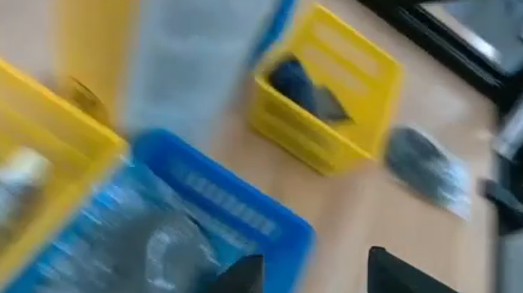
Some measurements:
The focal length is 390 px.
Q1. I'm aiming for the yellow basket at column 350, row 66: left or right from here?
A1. Right.

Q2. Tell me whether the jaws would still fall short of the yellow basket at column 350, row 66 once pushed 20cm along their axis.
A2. Yes.

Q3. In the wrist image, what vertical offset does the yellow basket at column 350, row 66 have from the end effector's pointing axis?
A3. Up: 4.4cm.

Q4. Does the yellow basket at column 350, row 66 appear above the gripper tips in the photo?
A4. Yes.

